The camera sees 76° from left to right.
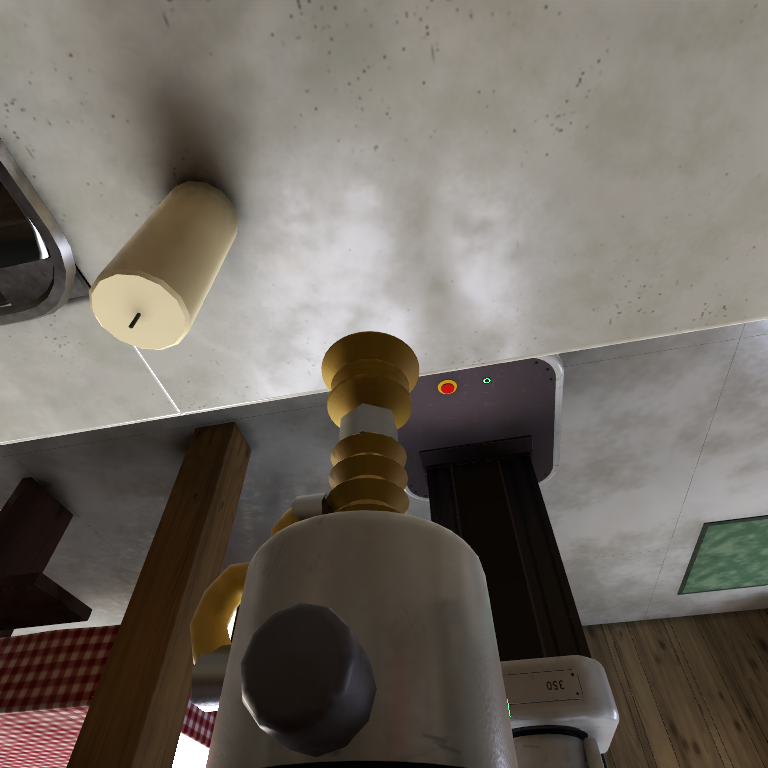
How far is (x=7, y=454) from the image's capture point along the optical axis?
5.731ft

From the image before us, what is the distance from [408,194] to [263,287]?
10.1 centimetres

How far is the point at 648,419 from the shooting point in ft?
5.468

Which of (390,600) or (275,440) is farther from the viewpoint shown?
(275,440)

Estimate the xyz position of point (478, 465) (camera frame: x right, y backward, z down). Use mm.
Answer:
(267, -1378, 230)

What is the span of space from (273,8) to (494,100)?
0.340ft

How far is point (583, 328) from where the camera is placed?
1.031ft

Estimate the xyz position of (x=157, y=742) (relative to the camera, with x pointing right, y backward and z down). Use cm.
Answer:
(-47.7, -102.7, 75.5)

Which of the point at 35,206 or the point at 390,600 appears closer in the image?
the point at 390,600

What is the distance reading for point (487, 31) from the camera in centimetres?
21.0

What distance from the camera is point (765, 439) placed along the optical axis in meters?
1.742

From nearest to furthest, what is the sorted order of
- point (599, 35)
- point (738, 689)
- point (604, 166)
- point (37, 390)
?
point (599, 35), point (604, 166), point (37, 390), point (738, 689)

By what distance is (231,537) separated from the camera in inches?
83.70

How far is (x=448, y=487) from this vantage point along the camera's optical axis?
134.5cm

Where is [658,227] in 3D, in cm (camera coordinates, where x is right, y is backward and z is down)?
(15.2, -27.0, -8.6)

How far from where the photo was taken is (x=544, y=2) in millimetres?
204

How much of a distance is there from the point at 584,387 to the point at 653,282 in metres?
1.363

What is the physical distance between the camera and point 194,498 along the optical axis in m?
1.426

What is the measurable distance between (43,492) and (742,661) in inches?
132.57

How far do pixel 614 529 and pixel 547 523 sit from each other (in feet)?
3.703

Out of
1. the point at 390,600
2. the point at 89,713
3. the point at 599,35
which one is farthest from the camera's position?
the point at 89,713

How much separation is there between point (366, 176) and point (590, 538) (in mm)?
2271

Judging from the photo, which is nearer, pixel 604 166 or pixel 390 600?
pixel 390 600
